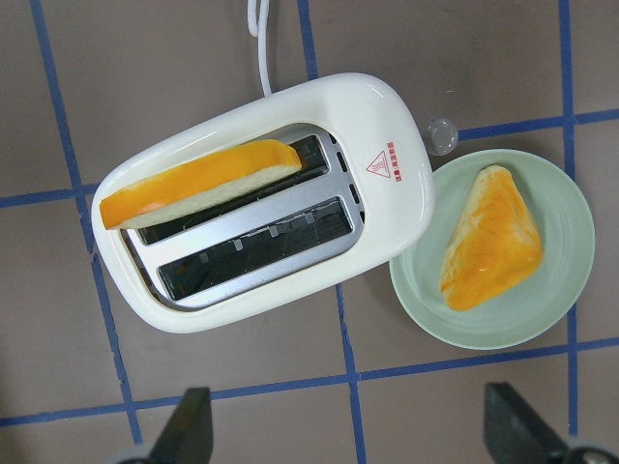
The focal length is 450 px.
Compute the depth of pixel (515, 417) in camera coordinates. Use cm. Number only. 12.3
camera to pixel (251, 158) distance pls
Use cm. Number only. 21.2
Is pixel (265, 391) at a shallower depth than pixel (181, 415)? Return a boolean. false
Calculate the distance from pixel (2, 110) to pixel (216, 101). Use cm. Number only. 20.6
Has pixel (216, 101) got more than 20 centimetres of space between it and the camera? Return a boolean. true
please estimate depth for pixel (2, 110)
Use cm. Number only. 42.9
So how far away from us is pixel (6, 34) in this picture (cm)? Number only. 41.4
